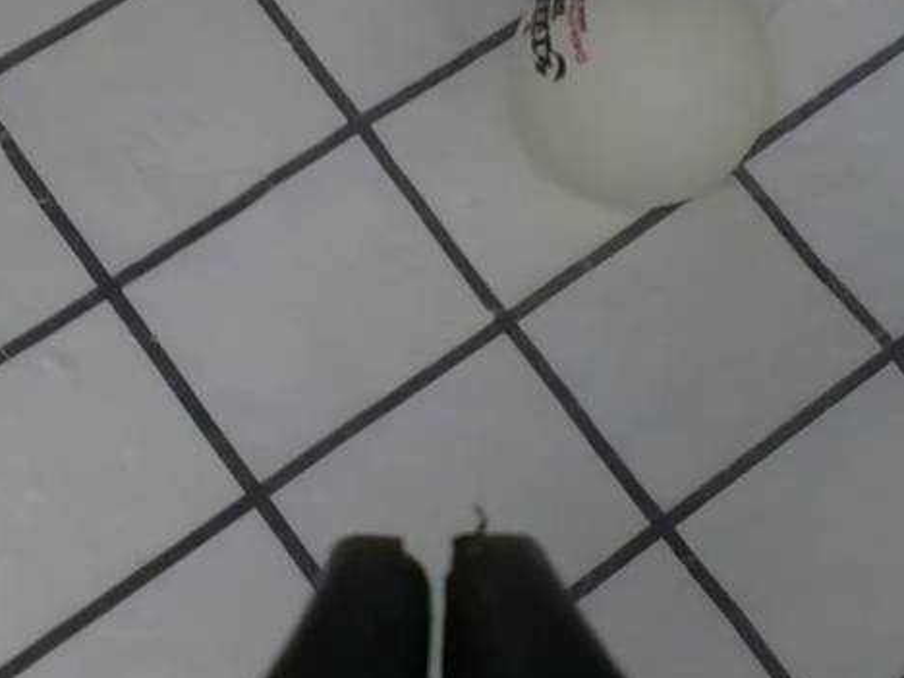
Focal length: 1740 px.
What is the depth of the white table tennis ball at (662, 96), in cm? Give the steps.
Real size ≈ 3.8 cm
Opposite edges: (533, 6), (744, 154)
Apparent size = √((744 − 533)² + (154 − 6)²) = 258 px
Depth = focal length × real size / apparent size = 1740 × 3.8 / 258 = 25.6 cm
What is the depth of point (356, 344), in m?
0.27
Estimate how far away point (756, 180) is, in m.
0.29
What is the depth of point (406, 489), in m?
0.26
